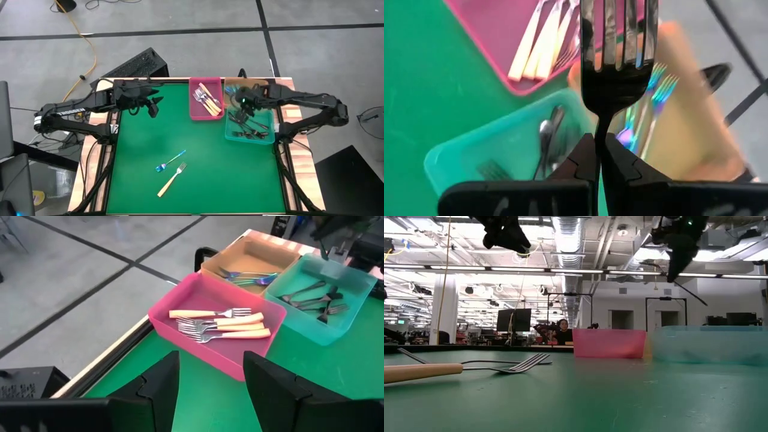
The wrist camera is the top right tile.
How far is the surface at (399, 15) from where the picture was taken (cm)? 26.8 cm
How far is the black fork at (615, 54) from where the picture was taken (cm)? 7.6 cm
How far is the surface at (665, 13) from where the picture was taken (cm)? 140.2 cm
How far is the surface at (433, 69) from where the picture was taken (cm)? 27.0 cm
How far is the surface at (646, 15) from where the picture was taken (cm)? 7.5 cm
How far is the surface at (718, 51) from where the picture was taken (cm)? 147.1 cm
